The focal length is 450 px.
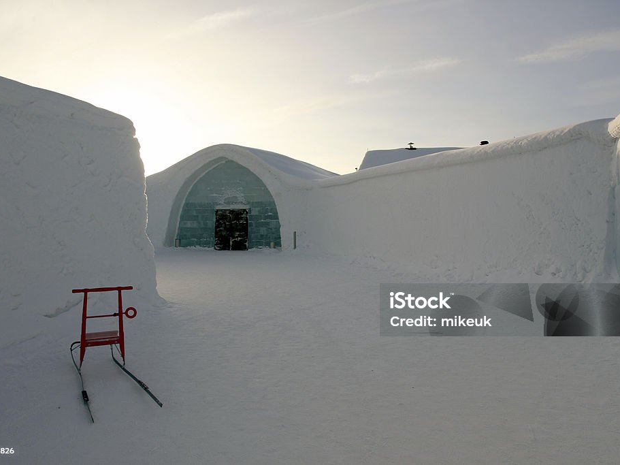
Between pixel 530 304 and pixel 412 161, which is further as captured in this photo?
pixel 412 161

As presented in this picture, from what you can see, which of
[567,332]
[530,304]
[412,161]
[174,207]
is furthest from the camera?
[174,207]

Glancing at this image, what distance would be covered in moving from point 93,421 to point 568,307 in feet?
18.3

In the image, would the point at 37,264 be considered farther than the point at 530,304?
No

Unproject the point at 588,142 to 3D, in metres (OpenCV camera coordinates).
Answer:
(3.88, -1.25, 6.28)

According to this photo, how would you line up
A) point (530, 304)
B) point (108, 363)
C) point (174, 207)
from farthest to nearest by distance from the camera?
point (174, 207) → point (530, 304) → point (108, 363)

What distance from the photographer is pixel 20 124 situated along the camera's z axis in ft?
16.5

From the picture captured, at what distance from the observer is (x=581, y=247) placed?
20.6 ft

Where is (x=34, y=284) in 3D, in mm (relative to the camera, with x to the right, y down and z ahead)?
(-2997, 561, 4917)

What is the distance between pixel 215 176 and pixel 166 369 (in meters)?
14.8

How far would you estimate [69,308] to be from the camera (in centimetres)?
537

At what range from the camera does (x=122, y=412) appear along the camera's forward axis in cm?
332

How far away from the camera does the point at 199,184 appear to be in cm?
1844

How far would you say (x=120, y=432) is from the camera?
3.02m

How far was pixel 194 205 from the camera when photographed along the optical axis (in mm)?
18313

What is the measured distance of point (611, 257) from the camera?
6.01 m

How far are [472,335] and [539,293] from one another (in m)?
1.78

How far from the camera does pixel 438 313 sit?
6361 millimetres

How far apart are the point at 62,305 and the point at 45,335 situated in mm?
441

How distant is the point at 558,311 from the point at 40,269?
249 inches

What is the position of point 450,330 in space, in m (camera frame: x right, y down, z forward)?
(1.74, 1.21, 5.56)

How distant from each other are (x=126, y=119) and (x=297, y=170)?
1117 centimetres

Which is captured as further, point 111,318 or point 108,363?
point 111,318
